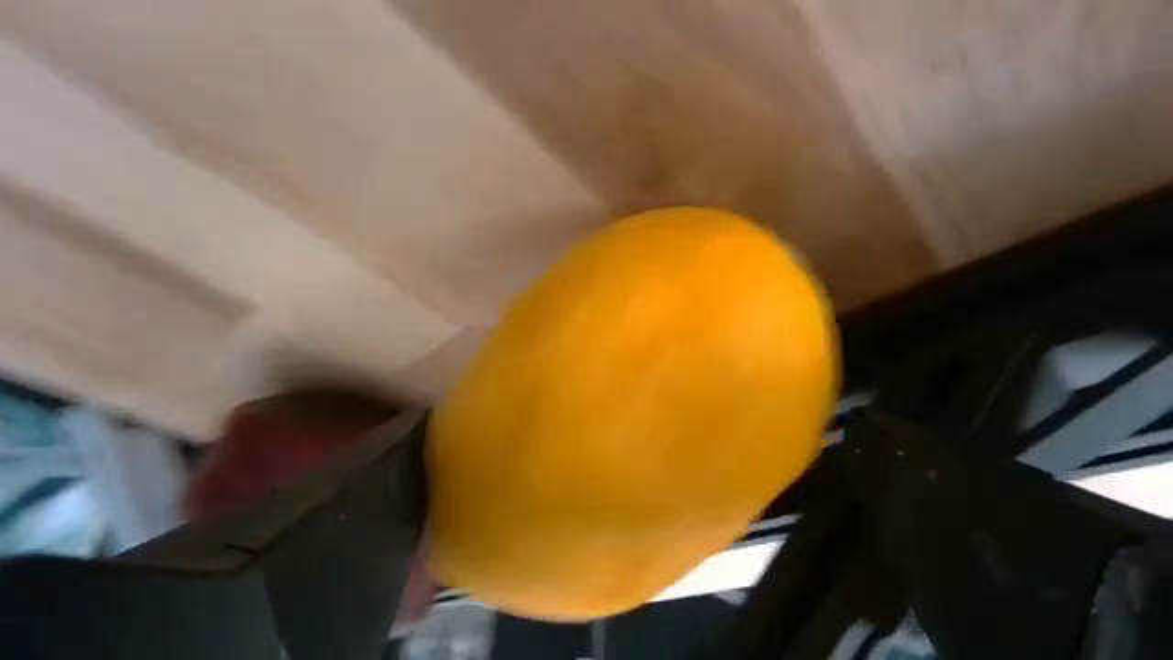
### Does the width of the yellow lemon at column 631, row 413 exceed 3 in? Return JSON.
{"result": false}

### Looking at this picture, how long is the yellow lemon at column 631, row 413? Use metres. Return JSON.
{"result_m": 0.080}

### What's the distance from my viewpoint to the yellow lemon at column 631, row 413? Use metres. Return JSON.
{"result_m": 0.091}

